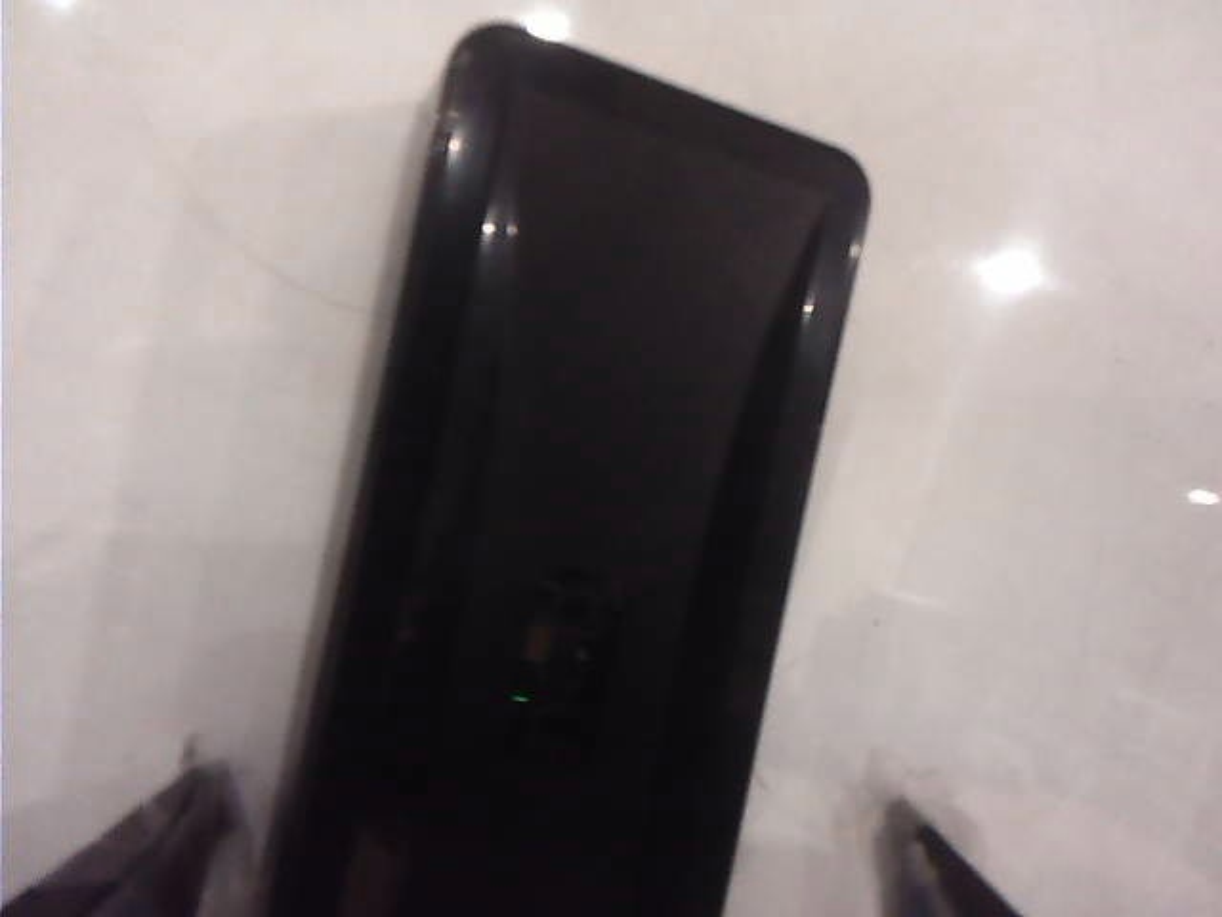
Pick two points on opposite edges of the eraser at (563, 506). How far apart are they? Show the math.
True size ≈ 5.5 cm
Endpoints: (359, 464), (795, 555)
Size in pixels = √((795 - 359)² + (555 - 464)²) = 445 px
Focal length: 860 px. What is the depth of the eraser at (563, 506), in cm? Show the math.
Depth = focal length × true size / size in pixels = 860 × 5.5 / 445 = 10.6 cm
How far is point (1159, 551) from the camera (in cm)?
14.0
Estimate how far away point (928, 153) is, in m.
0.126
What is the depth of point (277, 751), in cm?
10.8
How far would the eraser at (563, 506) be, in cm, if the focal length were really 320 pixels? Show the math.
Depth = focal length × true size / size in pixels = 320 × 5.5 / 445 = 4.0 cm
